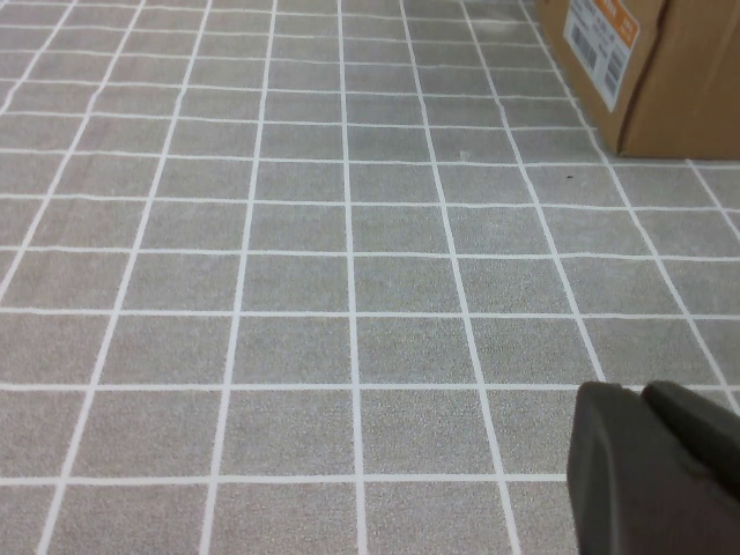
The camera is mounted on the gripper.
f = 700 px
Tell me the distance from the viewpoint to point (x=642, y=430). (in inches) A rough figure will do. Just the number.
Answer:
4
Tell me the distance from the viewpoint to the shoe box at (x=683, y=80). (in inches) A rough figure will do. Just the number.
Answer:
14
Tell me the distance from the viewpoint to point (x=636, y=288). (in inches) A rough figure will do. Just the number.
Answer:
13
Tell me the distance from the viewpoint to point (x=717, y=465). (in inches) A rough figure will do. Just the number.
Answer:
3
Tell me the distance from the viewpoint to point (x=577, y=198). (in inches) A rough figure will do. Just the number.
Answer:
15
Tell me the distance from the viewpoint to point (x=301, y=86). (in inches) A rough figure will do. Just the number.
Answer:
17
